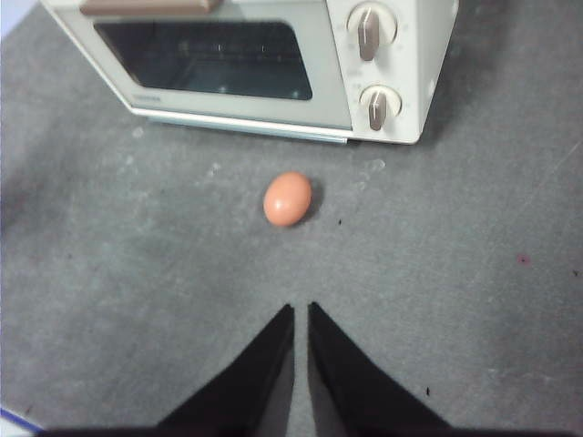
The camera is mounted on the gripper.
* **the egg left-right offset from the gripper axis:** left 1.0 centimetres
* **remaining stroke from the gripper tips to the egg:** 26.3 centimetres
